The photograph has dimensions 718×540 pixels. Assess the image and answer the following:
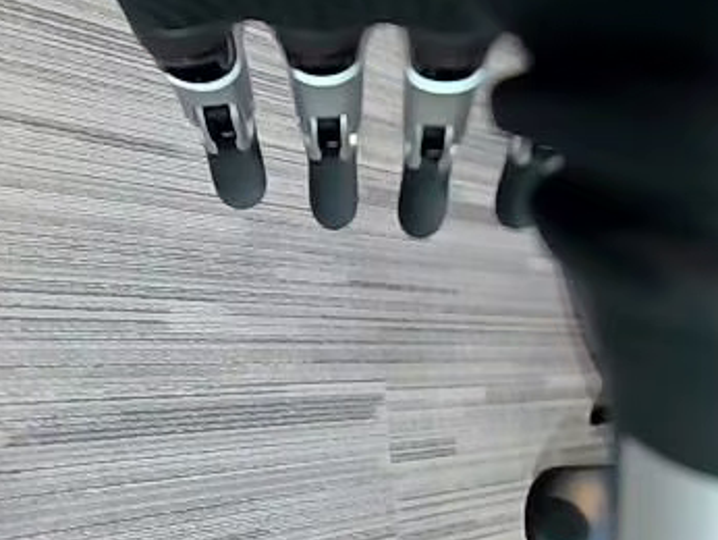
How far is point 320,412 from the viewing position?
70.1cm

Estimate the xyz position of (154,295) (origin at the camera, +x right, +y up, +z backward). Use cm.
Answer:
(-18.9, -2.6, -63.5)

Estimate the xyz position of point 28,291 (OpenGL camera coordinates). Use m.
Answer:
(-0.274, -0.020, -0.581)

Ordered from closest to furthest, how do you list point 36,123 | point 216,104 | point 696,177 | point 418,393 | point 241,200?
point 696,177
point 216,104
point 241,200
point 36,123
point 418,393

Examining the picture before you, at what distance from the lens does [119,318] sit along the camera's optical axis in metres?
0.614

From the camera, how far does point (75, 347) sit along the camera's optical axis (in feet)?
1.933

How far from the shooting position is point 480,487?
0.802 meters

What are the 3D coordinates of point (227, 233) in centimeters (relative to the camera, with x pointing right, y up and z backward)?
(-13.2, 3.6, -68.9)

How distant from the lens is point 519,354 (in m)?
0.895

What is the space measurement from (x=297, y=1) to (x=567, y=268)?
0.172 ft

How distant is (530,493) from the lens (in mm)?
849

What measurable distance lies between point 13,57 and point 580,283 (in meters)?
0.664

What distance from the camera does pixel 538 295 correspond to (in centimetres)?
94.7

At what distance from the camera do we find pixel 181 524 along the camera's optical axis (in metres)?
0.601

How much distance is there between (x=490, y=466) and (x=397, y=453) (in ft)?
0.503

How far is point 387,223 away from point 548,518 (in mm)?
448

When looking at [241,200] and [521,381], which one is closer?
[241,200]

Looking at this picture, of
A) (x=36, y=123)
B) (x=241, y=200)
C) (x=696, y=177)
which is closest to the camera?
(x=696, y=177)

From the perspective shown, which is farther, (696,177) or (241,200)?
(241,200)

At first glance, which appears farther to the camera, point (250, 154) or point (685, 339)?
point (250, 154)

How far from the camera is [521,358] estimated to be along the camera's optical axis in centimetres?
89.6

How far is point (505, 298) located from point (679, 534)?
85.2 cm

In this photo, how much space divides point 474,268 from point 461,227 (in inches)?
2.33
